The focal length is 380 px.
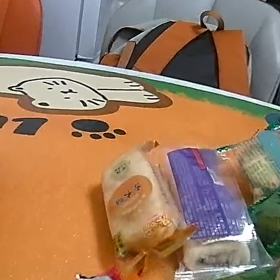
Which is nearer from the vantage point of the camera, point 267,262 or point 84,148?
point 267,262

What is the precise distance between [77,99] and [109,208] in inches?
9.22

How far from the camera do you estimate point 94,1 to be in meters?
1.110

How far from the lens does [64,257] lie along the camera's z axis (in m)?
0.204

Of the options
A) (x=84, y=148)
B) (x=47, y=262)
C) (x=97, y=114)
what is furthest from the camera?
(x=97, y=114)

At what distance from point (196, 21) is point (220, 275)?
852 millimetres

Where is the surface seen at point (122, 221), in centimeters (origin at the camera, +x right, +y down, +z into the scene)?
(-1.0, 4.6, 20.9)

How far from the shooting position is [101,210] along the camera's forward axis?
250mm

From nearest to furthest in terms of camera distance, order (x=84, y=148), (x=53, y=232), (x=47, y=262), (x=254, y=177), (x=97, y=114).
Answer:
(x=47, y=262)
(x=53, y=232)
(x=254, y=177)
(x=84, y=148)
(x=97, y=114)

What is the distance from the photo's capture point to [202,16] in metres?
0.869

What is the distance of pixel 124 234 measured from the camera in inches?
7.94

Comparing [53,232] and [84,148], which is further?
[84,148]

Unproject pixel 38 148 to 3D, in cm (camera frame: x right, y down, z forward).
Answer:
(-8.6, 0.6, 31.3)

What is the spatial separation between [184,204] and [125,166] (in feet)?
0.159

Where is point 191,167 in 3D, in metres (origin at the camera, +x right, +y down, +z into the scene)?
(0.036, 0.019, 0.262)

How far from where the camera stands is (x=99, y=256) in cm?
20.9

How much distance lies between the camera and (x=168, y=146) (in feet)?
1.173

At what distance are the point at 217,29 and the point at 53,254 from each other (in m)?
0.785

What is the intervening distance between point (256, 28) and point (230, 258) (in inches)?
31.62

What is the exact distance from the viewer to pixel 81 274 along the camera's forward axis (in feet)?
0.576

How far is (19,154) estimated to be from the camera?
0.985 feet

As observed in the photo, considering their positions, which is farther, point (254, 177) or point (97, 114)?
point (97, 114)

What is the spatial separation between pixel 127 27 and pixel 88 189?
29.32 inches
